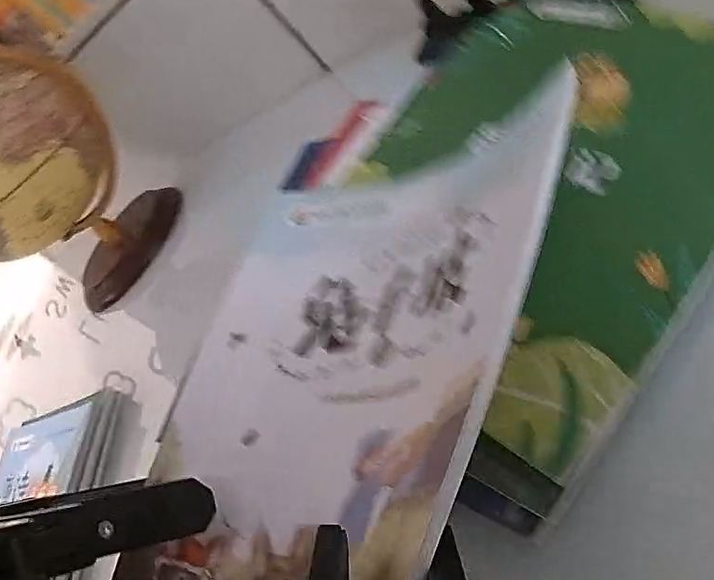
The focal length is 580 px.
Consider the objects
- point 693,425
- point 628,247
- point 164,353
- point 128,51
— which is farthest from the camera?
point 128,51

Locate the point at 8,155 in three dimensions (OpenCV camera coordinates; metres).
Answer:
(-0.247, -0.108, 0.354)

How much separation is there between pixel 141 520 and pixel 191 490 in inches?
0.75

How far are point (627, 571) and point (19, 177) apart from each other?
42.8 centimetres

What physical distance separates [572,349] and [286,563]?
102 mm

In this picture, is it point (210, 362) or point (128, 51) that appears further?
point (128, 51)

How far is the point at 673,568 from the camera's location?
0.12m

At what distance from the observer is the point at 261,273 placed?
0.23 metres

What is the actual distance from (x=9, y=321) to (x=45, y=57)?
514 millimetres

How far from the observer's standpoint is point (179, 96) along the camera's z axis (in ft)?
1.67

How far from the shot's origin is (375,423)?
0.16 m

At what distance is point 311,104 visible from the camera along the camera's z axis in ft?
1.49

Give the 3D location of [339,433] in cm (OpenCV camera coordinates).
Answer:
(-0.5, 4.1, 16.4)

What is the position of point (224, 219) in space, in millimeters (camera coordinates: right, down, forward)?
(-98, -54, 422)

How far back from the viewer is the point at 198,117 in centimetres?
52.7

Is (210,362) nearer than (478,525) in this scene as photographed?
No

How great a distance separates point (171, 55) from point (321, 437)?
42.9 centimetres

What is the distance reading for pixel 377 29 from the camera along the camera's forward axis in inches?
17.24

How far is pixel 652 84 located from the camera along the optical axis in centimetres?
20.5

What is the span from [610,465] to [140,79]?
0.51m

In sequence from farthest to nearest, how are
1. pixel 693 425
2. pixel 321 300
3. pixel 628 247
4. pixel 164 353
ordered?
1. pixel 164 353
2. pixel 321 300
3. pixel 628 247
4. pixel 693 425

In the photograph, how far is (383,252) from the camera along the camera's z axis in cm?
20.0

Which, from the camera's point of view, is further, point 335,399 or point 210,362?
point 210,362
